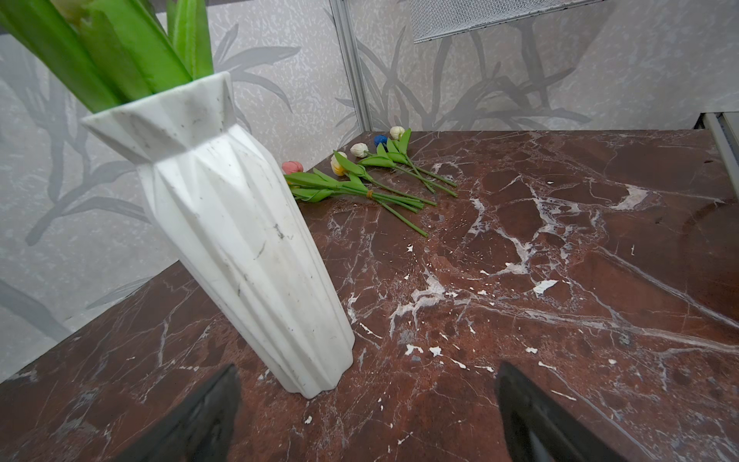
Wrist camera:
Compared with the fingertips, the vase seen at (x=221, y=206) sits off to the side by 78 mm left.
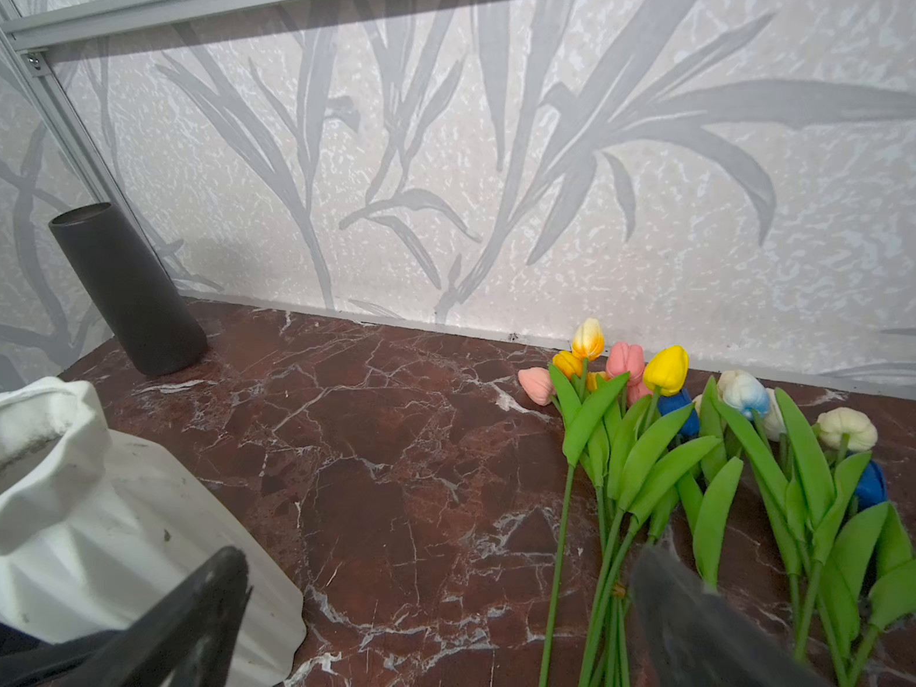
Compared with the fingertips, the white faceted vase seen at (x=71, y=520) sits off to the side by 148 mm left.
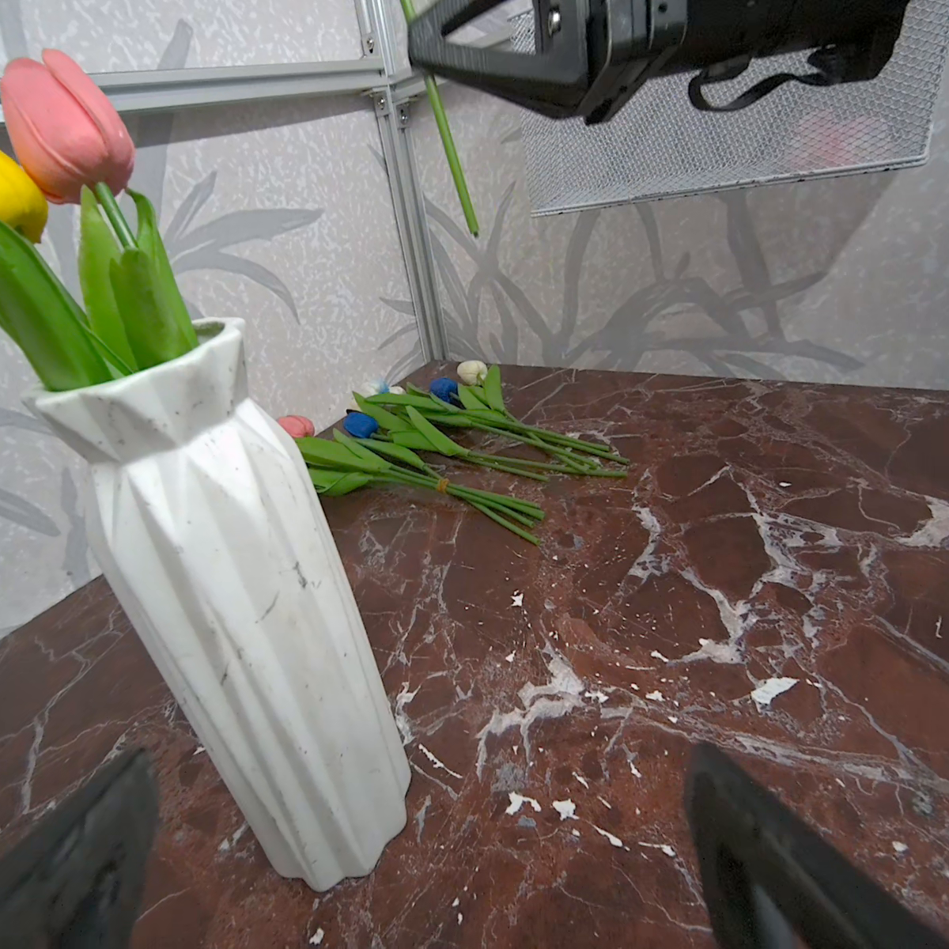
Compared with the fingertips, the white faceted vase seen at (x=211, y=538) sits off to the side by 68 mm left.
